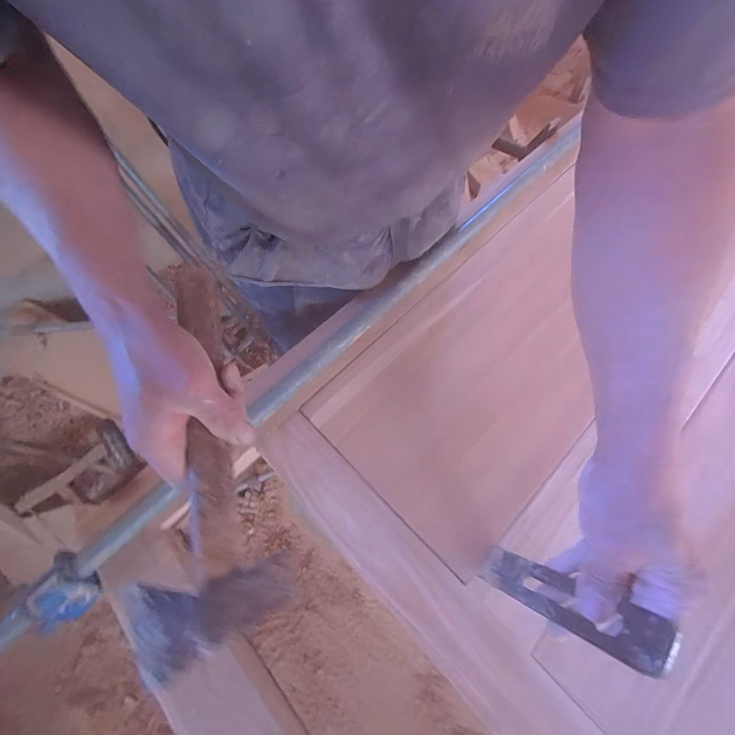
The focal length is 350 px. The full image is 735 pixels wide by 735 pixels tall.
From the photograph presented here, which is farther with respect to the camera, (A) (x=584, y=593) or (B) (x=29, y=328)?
(B) (x=29, y=328)

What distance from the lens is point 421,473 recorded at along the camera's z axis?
40.3 centimetres

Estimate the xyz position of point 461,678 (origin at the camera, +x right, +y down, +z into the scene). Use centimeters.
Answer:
(8.7, 29.0, 32.2)

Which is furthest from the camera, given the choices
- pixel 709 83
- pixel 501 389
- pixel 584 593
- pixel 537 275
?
pixel 537 275

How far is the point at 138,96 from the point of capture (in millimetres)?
203

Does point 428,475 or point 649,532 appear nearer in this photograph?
point 649,532

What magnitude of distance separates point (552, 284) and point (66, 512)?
1555 millimetres

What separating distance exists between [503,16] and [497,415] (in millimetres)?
363

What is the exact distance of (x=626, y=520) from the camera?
0.234 m

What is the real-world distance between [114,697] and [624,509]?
1387 mm

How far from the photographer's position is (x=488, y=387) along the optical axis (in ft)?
1.470

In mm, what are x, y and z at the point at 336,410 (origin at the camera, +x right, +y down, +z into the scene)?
(-41, 56, 451)

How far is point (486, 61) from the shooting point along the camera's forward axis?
0.205m

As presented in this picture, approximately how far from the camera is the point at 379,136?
259 mm

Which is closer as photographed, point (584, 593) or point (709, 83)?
point (709, 83)

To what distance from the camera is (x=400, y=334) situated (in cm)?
49.5

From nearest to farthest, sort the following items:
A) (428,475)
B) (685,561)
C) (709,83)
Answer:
(709,83)
(685,561)
(428,475)

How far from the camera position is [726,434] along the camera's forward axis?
42.3 centimetres

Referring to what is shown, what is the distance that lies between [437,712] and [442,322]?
1023 mm

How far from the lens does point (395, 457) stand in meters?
0.412

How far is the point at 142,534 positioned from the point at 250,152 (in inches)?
16.34

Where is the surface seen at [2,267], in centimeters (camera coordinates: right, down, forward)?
(-105.3, -28.8, 99.8)

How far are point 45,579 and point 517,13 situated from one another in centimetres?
59.4
